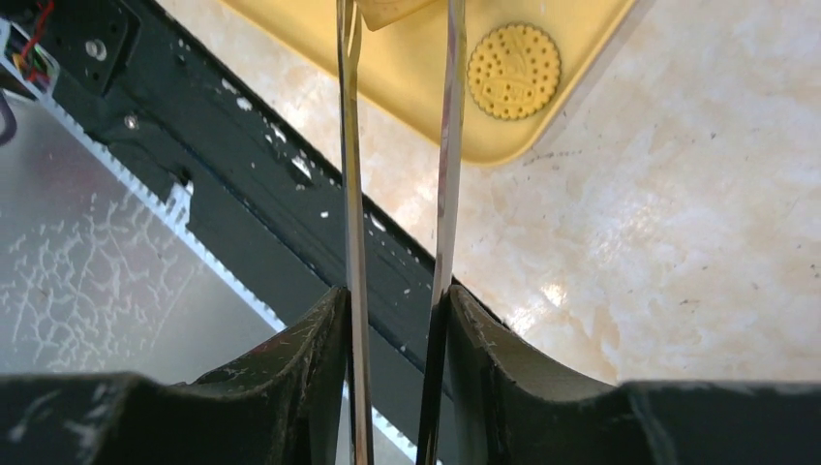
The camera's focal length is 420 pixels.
Q: How far off are the gripper fingertips from the round yellow biscuit? Use meters.
A: 0.15 meters
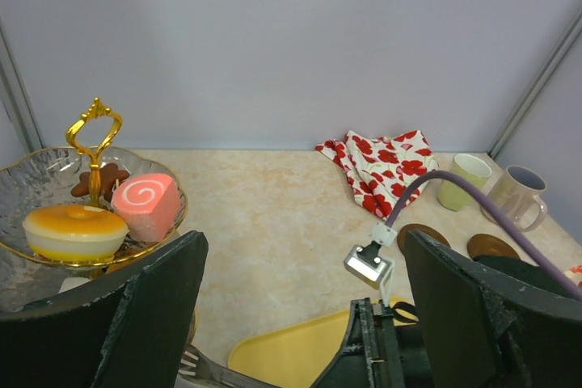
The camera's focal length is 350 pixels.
Q: How far off are the gripper fingertips from the pink swirl roll? Use meters.
A: 0.20 meters
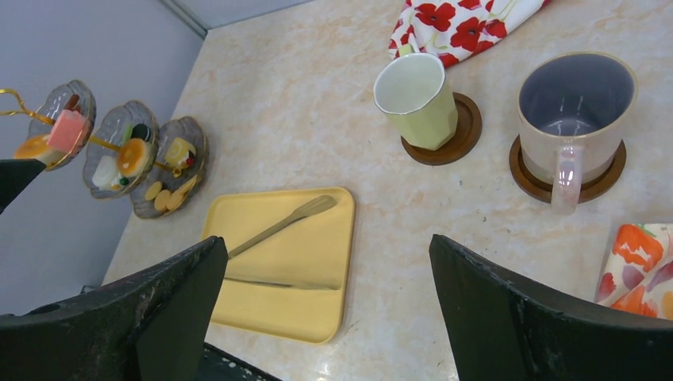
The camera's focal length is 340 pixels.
Q: How far off are the gripper fingertips from the yellow tray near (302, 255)? Use meters.
A: 0.38 meters
